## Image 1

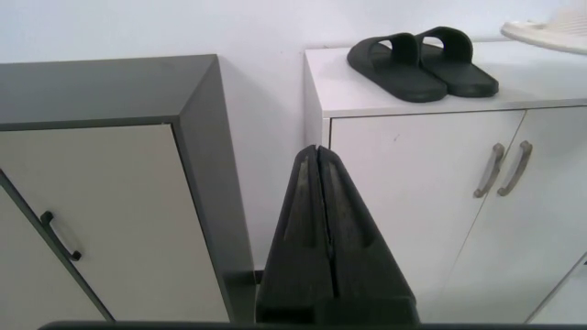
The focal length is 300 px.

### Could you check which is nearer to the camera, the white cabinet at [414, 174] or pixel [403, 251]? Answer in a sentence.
Comparing how far the white cabinet at [414, 174] and pixel [403, 251] are from the camera, the nearer is the white cabinet at [414, 174].

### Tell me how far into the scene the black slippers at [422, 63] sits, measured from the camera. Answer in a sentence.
Looking through the camera, the black slippers at [422, 63] is about 0.492 metres away.

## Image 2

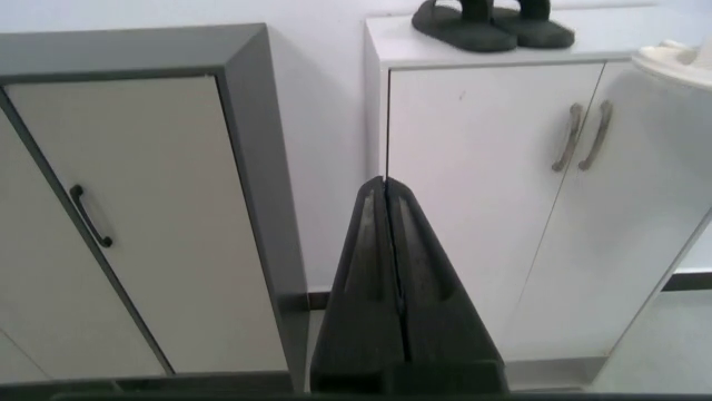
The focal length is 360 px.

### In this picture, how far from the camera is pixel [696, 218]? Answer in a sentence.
Pixel [696, 218] has a depth from the camera of 0.628 metres.

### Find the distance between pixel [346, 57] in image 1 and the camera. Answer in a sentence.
From the lens, pixel [346, 57] in image 1 is about 0.595 metres away.

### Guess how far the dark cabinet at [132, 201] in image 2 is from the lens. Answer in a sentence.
The camera sees the dark cabinet at [132, 201] in image 2 at a depth of 0.550 metres.

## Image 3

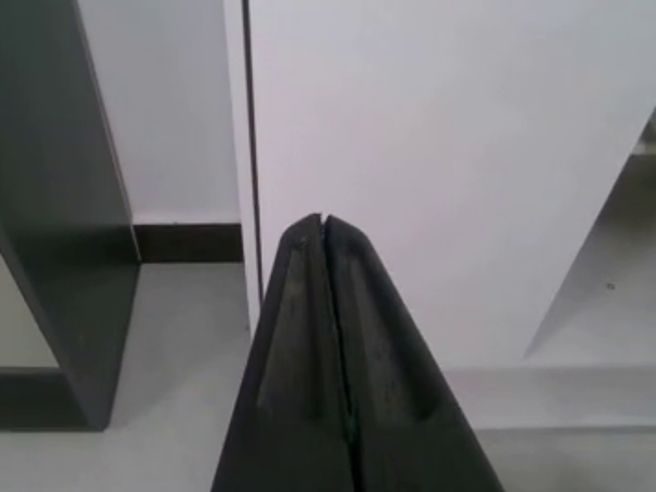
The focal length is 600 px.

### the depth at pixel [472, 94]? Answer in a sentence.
Pixel [472, 94] sits 0.403 metres from the camera.

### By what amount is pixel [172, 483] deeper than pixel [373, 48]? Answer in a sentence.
Pixel [172, 483] is farther from the camera than pixel [373, 48] by 0.329 metres.

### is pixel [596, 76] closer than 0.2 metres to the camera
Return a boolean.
False

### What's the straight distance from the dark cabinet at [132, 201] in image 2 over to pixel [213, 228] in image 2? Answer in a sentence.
Measured point to point, the dark cabinet at [132, 201] in image 2 and pixel [213, 228] in image 2 are 0.123 metres apart.

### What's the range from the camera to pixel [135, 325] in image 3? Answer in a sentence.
The estimated depth of pixel [135, 325] in image 3 from the camera is 0.824 metres.

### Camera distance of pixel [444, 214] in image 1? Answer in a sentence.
The depth of pixel [444, 214] in image 1 is 0.531 metres.

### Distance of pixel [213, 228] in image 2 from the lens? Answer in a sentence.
Measured from the camera, pixel [213, 228] in image 2 is 0.588 metres away.

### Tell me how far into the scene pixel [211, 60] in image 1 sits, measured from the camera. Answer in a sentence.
Pixel [211, 60] in image 1 appears at a camera distance of 0.606 metres.

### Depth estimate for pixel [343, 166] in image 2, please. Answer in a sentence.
Pixel [343, 166] in image 2 sits 0.899 metres from the camera.

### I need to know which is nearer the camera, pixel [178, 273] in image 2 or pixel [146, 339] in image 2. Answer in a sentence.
Of pixel [178, 273] in image 2 and pixel [146, 339] in image 2, the lower depth value goes to pixel [178, 273] in image 2.

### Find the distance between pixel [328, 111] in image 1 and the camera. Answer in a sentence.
From where the picture was taken, pixel [328, 111] in image 1 is about 0.395 metres away.

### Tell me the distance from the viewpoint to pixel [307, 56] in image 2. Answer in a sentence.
The range from the camera to pixel [307, 56] in image 2 is 0.739 metres.

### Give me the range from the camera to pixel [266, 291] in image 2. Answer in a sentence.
Measured from the camera, pixel [266, 291] in image 2 is 0.688 metres away.

